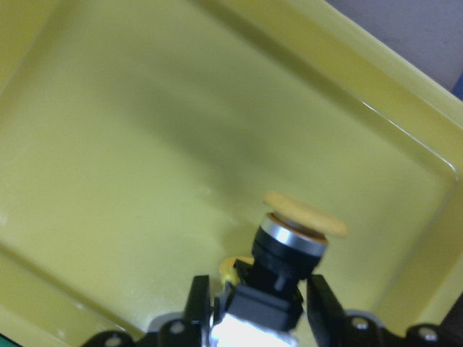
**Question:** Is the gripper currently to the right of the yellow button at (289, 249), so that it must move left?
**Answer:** nope

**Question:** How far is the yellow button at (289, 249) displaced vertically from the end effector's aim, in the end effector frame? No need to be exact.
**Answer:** Go 3 cm up.

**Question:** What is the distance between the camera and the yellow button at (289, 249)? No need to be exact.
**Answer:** Roughly 14 cm.

